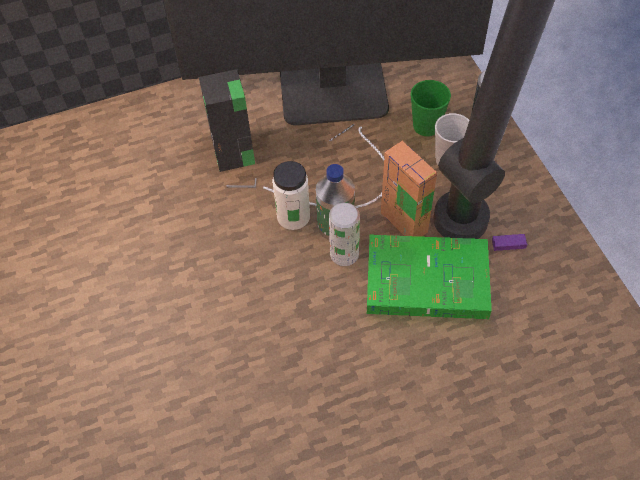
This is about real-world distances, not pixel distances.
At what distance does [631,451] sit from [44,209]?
114.0 centimetres

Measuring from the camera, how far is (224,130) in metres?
1.511

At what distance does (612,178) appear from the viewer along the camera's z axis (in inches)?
93.13

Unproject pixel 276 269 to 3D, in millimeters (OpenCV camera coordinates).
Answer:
(-80, 54, 1483)

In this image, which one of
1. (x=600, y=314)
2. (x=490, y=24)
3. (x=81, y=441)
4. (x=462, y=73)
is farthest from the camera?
(x=490, y=24)

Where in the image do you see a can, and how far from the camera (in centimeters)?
(344, 234), 138.9 centimeters

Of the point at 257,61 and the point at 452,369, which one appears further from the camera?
the point at 257,61

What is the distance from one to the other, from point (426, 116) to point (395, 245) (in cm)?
28.5

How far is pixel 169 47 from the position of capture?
194.8 cm

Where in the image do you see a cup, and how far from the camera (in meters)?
(428, 99), 1.635 meters

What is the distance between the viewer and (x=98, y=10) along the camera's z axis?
5.877 ft

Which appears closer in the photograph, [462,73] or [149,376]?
[149,376]

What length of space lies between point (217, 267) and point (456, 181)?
0.461 m

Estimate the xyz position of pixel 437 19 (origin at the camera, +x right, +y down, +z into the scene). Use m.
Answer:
(0.228, -0.427, 1.565)

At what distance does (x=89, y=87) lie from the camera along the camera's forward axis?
195.8cm

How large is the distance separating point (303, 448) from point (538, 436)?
0.379 metres

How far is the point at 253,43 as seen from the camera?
1574mm

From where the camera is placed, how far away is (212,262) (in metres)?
1.495

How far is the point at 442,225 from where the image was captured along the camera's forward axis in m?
1.487
